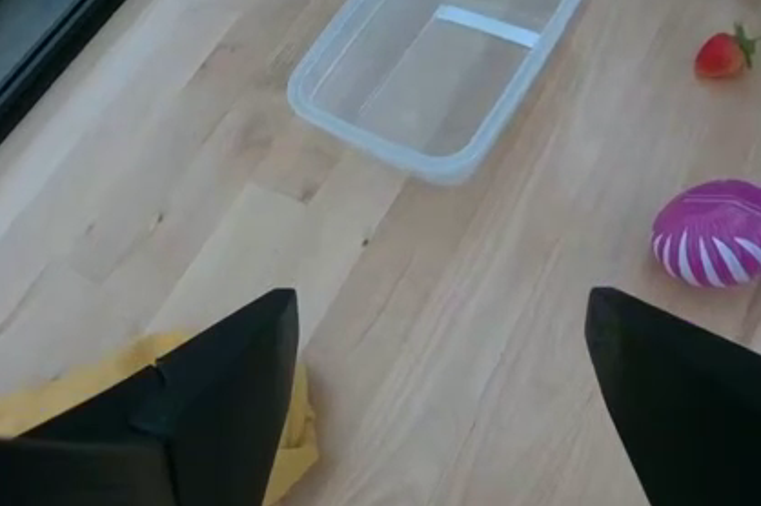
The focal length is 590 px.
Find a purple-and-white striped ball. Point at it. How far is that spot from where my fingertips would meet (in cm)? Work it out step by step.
Where the fingertips would meet: pixel (448, 319), depth ≈ 11.0 cm
Purple-and-white striped ball: pixel (723, 222), depth ≈ 25.3 cm
Ahead = object depth - fingertip depth = 25.3 - 11.0 = 14.3 cm
Right of the fingertips ≈ 13.2 cm
Down from the fingertips ≈ -1.6 cm
Total distance = √(ahead² + right² + down²) = √(14.3² + 13.2² + (-1.6)²) = 19.5 cm
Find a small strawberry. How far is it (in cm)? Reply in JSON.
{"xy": [727, 50], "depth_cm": 32.3}
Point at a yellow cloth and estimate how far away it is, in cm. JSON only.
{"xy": [22, 410], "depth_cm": 29.4}
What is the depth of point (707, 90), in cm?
33.2
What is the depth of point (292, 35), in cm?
42.3
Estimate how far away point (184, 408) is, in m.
0.064
